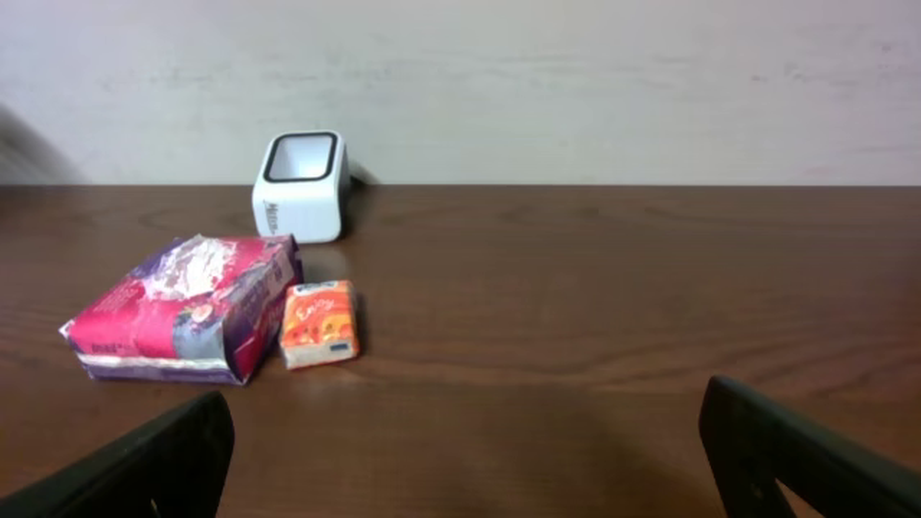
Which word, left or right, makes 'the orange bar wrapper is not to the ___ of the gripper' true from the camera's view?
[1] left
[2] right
2

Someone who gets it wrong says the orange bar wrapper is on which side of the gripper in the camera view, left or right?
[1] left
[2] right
2

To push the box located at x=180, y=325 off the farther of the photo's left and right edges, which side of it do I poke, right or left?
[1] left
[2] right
1

